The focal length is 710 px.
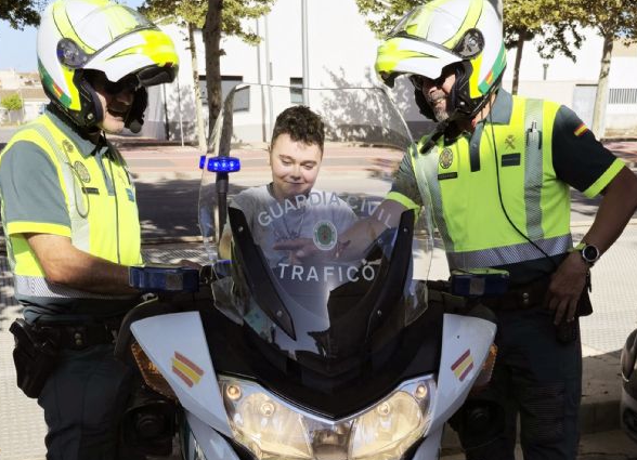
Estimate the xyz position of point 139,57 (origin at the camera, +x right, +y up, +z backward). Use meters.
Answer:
(-0.58, 0.55, -2.28)

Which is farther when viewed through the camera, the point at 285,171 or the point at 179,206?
the point at 179,206

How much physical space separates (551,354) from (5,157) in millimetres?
1956

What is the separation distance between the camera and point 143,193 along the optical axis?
47.7ft

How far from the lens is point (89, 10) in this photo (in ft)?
7.70

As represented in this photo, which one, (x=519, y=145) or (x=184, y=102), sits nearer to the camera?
(x=519, y=145)

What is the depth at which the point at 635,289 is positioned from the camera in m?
7.06

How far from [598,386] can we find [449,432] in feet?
5.18

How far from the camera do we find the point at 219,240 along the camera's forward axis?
6.47ft

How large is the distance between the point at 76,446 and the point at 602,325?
15.7 feet

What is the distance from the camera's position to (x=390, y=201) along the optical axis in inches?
75.4

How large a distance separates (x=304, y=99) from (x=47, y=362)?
45.2 inches

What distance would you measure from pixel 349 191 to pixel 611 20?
71.2 ft

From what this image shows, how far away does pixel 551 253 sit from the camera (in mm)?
2591

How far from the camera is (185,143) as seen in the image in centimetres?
2896

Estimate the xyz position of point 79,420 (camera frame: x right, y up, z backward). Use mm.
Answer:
(-753, -601, -2228)

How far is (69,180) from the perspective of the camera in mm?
2258

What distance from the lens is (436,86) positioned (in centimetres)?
258

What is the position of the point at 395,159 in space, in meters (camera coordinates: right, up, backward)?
(0.23, 0.21, -2.12)

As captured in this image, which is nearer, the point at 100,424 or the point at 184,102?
the point at 100,424

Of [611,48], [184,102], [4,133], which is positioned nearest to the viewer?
[611,48]

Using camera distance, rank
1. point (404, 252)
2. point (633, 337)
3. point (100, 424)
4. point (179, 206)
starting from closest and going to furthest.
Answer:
point (404, 252) < point (100, 424) < point (633, 337) < point (179, 206)

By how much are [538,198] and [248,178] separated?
1.13m
